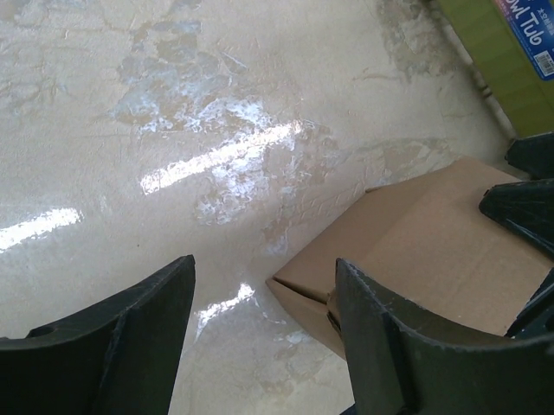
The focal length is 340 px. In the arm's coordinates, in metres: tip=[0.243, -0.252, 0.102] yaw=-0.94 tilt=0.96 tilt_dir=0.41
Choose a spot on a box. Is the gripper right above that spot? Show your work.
Box: at (418, 233)
Going straight down, the gripper lands at: (229, 255)
Offset right in the picture ≈ 0.069 m
Offset up in the picture ≈ 0.015 m
Picture right, in the arm's axes = (cos(yaw), sin(yaw)) = (cos(-0.94), sin(-0.94)) = (0.590, -0.808)
Picture up, in the arm's axes = (-sin(yaw), cos(yaw)) = (0.808, 0.590)
Move = offset right * picture right + offset up * picture up = 0.069 * (0.590, -0.808) + 0.015 * (0.808, 0.590) = (0.053, -0.047) m
Goal = tip + move = (0.243, -0.252) + (0.053, -0.047) = (0.296, -0.299) m
Distance to move = sqrt(0.053^2 + (-0.047)^2) = 0.071 m
Lined up (within 0.02 m)? 0.071 >= 0.02, so no
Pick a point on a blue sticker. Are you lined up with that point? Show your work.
Blue sticker: at (530, 17)
Going straight down, the gripper lands at: (229, 255)
Offset right in the picture ≈ 0.193 m
Offset up in the picture ≈ 0.166 m
Picture right, in the arm's axes = (cos(yaw), sin(yaw)) = (cos(-0.94), sin(-0.94)) = (0.590, -0.808)
Picture up, in the arm's axes = (-sin(yaw), cos(yaw)) = (0.808, 0.590)
Move = offset right * picture right + offset up * picture up = 0.193 * (0.590, -0.808) + 0.166 * (0.808, 0.590) = (0.248, -0.058) m
Goal = tip + move = (0.243, -0.252) + (0.248, -0.058) = (0.491, -0.310) m
Distance to move = sqrt(0.248^2 + (-0.058)^2) = 0.255 m
Lined up (within 0.02 m)? 0.255 >= 0.02, so no
